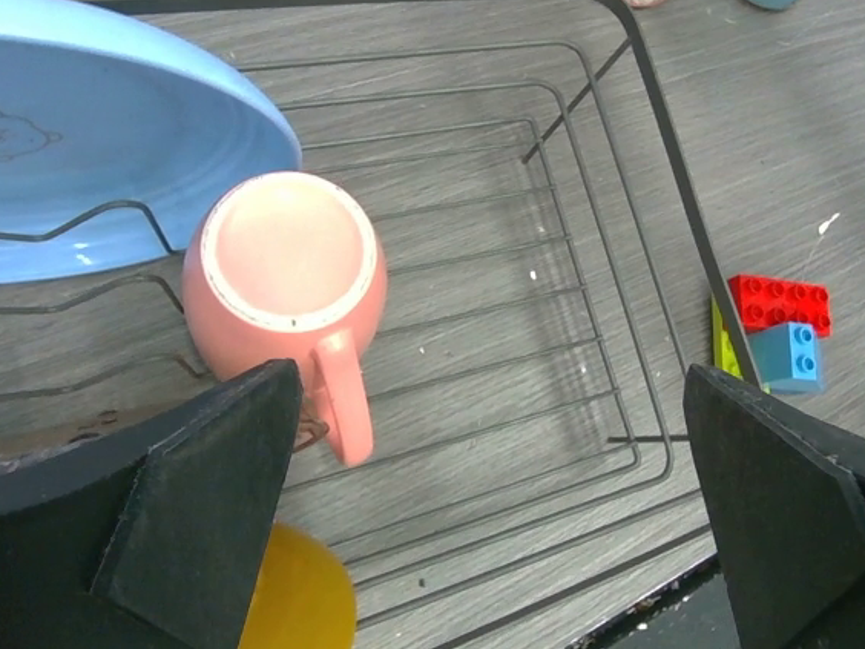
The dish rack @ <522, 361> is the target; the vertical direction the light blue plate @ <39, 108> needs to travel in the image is down.
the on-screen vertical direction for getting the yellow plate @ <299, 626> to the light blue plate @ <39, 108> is up
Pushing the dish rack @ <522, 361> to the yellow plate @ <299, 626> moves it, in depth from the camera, closer
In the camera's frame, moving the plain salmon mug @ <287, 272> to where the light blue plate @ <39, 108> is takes 8.1 cm left, 5.4 cm up and 0.6 cm back.
